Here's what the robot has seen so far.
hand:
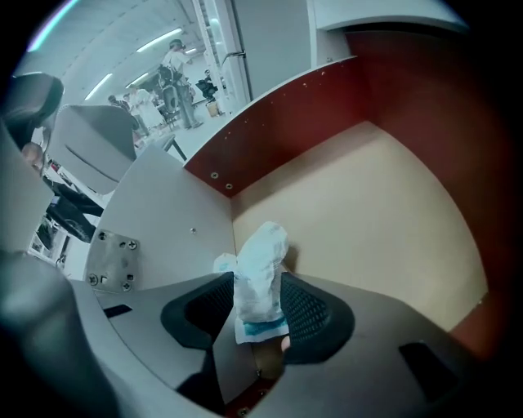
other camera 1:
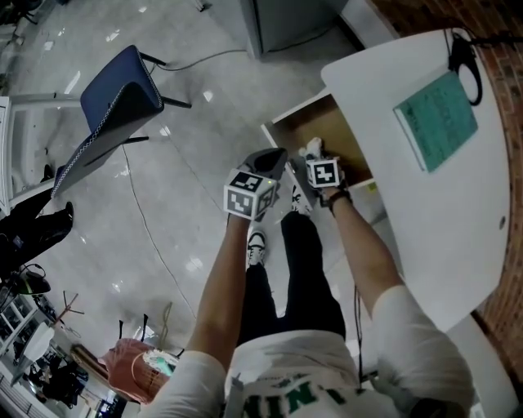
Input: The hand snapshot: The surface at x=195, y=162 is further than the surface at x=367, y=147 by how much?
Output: 0.043 meters.
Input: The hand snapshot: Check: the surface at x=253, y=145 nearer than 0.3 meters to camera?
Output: Yep.
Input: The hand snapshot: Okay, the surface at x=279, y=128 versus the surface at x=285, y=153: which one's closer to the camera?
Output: The surface at x=279, y=128.
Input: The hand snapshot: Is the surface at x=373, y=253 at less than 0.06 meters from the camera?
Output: Nope.
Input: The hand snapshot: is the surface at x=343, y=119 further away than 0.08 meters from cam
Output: Yep.
